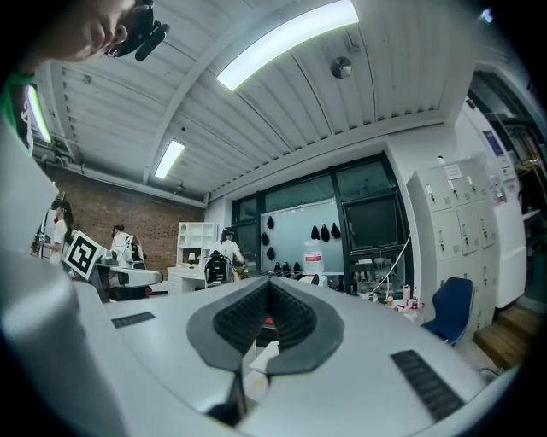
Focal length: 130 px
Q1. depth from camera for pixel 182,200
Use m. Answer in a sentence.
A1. It's about 3.21 m away.

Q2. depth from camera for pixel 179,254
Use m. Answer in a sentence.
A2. It's about 2.87 m away.

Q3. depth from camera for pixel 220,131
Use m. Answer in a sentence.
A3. It's about 1.70 m away.

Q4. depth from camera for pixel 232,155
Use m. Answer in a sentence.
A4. It's about 2.28 m away.

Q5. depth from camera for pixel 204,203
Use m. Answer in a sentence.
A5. It's about 3.69 m away.

